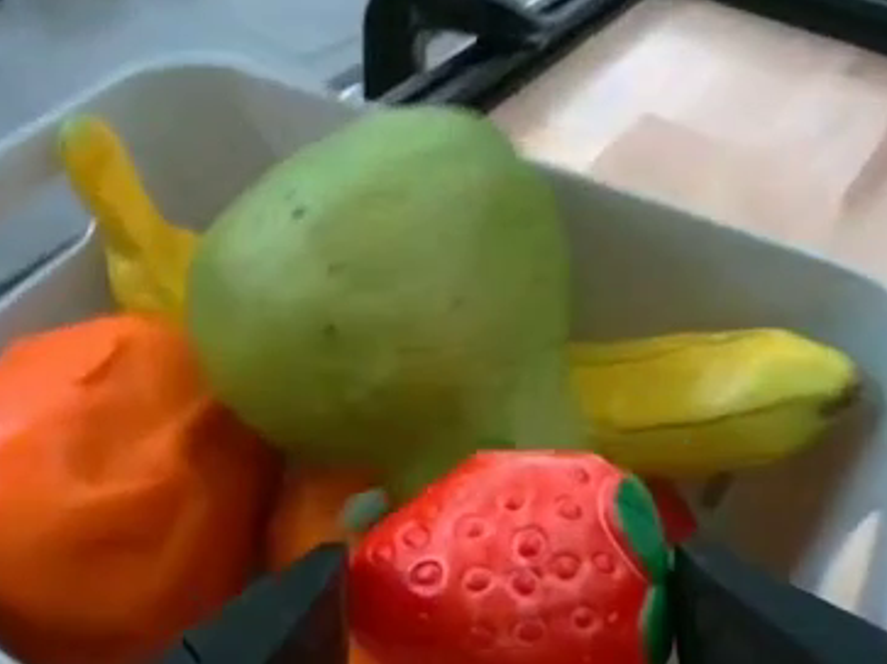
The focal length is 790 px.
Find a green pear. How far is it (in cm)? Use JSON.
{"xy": [379, 306], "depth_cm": 12.4}
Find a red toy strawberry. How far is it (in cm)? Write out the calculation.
Pixel: (511, 570)
Edges: (380, 660), (666, 656)
Apparent size = √((666 − 380)² + (660 − 656)²) = 286 px
Real size ≈ 3.5 cm
Distance = focal length × real size ÷ apparent size = 790 × 3.5 ÷ 286 = 9.7 cm
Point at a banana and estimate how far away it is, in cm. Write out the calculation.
Pixel: (707, 401)
Edges: (711, 332), (724, 468)
Apparent size = √((724 − 711)² + (468 − 332)²) = 137 px
Real size ≈ 2.9 cm
Distance = focal length × real size ÷ apparent size = 790 × 2.9 ÷ 137 = 16.7 cm
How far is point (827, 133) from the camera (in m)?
0.33
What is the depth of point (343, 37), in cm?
213.4
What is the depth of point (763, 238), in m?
0.16
